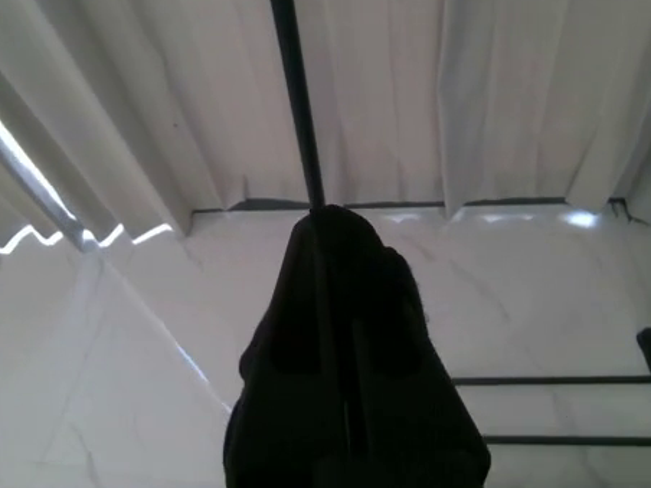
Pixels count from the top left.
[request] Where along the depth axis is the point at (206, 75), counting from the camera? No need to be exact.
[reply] 121 centimeters
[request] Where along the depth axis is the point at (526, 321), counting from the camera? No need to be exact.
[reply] 131 centimeters
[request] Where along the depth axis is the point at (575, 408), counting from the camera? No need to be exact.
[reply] 115 centimeters
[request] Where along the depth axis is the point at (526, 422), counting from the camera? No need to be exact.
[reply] 115 centimeters
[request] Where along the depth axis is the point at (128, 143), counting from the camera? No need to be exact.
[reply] 125 centimeters
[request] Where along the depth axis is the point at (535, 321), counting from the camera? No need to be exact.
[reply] 130 centimeters
